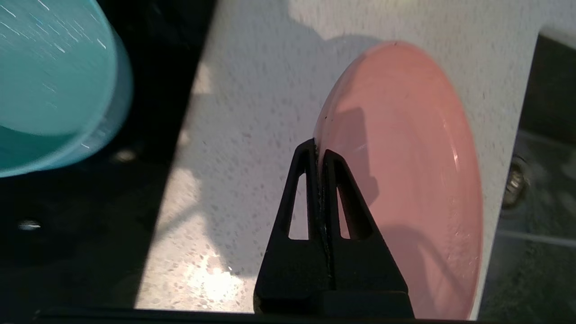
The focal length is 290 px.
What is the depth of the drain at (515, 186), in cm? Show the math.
Real size ~ 9.1 cm
Opposite edges: (511, 208), (522, 159)
Size in the image = sqrt((522 - 511)**2 + (208 - 159)**2) = 50 px
Distance = focal length * real size / size in the image = 290 * 9.1 / 50 = 52.8 cm
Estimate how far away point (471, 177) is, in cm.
22.0
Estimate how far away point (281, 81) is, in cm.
21.6
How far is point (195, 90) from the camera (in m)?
0.20
